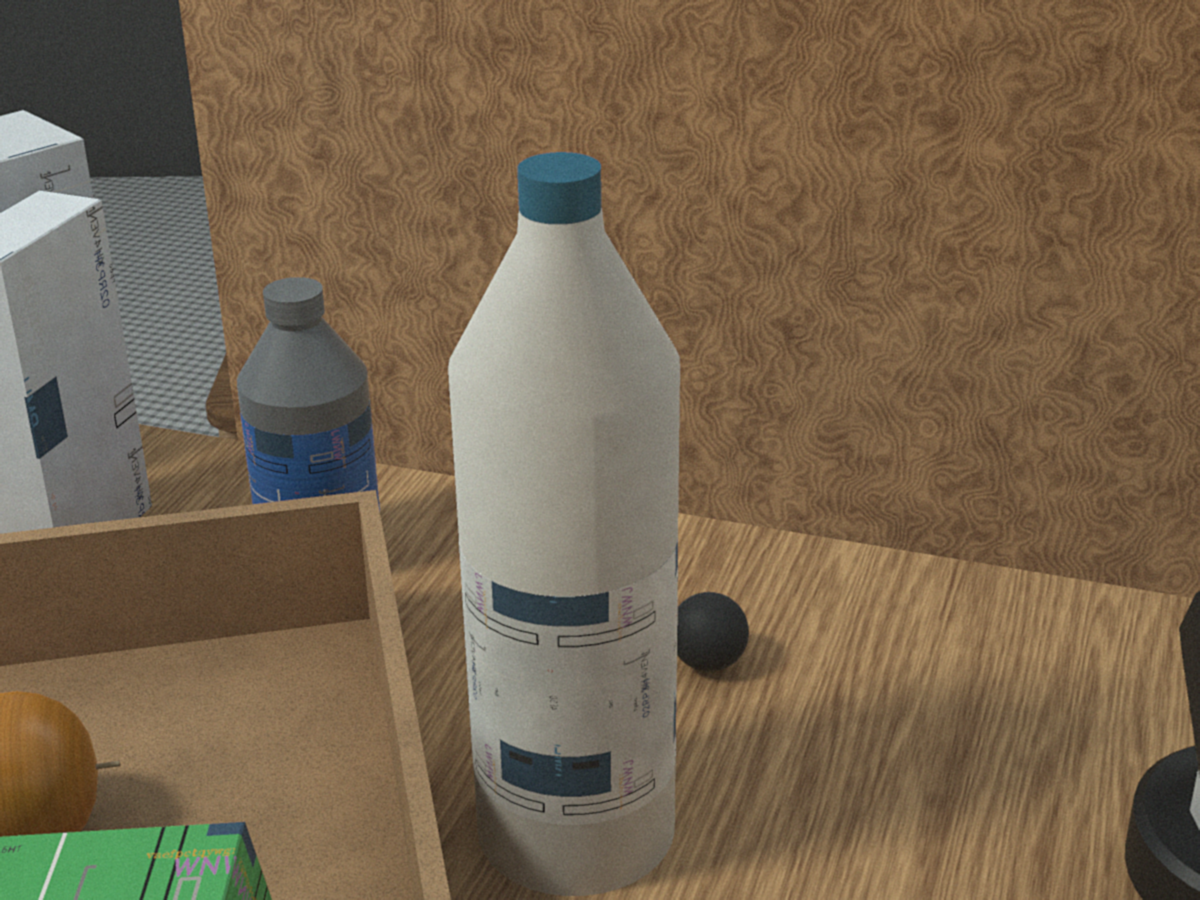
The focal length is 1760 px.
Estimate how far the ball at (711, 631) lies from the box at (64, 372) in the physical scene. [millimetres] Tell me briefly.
Around 365 millimetres.

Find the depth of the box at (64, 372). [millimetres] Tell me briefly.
Roughly 922 millimetres from the viewpoint.

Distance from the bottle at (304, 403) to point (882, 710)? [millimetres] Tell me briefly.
Around 325 millimetres, point to point.

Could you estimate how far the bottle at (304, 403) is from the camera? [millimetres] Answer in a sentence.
I'd estimate 889 millimetres.

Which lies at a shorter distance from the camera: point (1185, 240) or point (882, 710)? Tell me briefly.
Going with point (882, 710).

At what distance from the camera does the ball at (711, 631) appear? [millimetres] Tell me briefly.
Roughly 857 millimetres from the viewpoint.

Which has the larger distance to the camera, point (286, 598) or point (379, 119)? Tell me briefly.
Point (379, 119), by depth.

